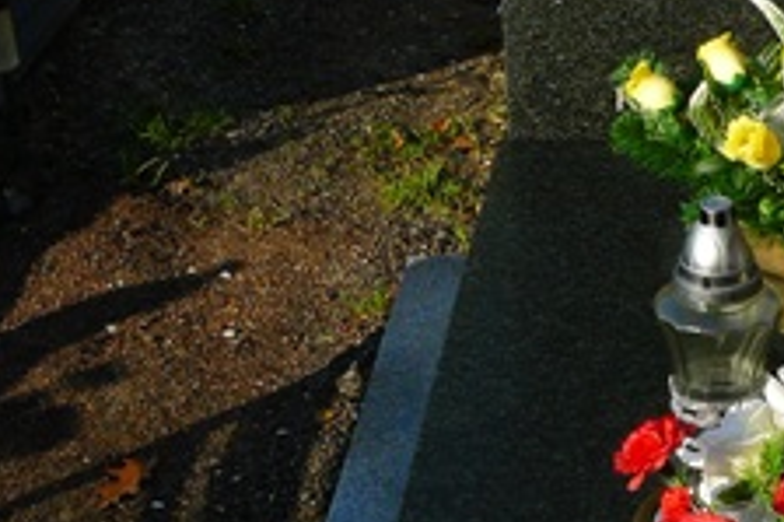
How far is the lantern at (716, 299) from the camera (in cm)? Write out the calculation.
Opposite edges: (700, 204), (734, 404)
Actual size ≈ 19.9 cm
Size in pixels = √((734 - 700)² + (404 - 204)²) = 203 px
Focal length ≈ 2330 px
Distance from the camera = focal length · actual size / size in pixels = 2330 · 19.9 / 203 = 228.4 cm
